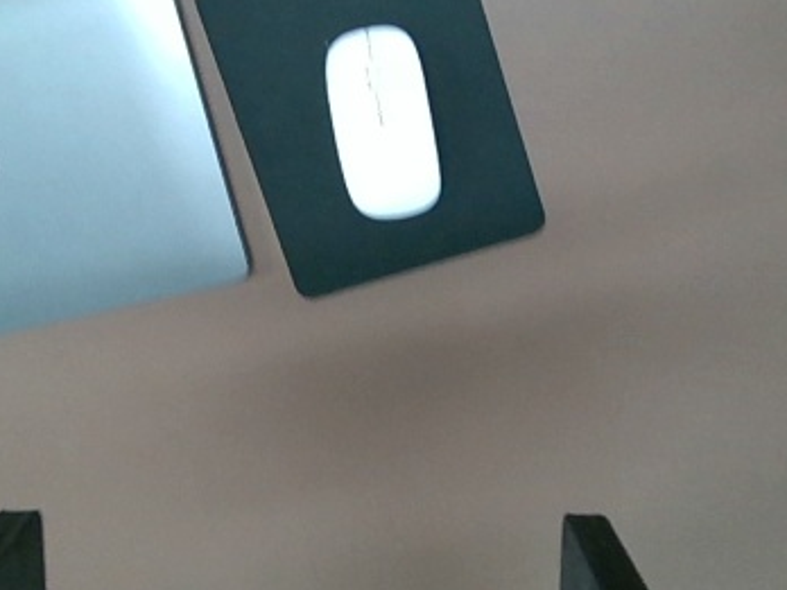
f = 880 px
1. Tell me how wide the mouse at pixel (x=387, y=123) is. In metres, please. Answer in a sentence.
I'd estimate 0.059 metres.
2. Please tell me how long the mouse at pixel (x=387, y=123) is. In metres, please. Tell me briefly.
close to 0.117 metres
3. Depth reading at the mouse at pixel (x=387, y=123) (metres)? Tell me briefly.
0.521 metres or so.
